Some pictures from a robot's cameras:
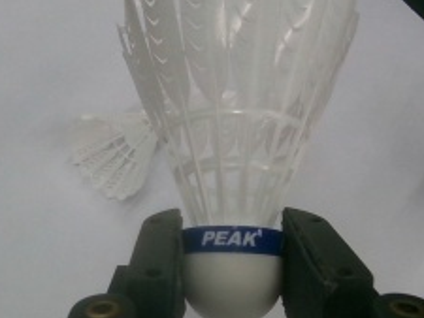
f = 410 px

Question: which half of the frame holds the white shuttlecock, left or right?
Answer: left

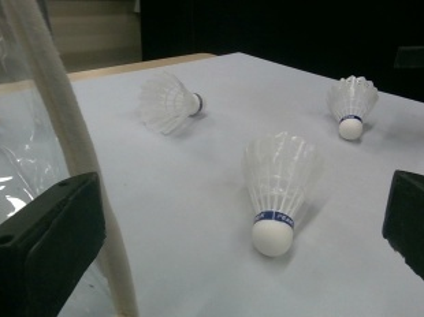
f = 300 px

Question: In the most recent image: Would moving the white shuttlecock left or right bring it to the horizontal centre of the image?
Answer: left

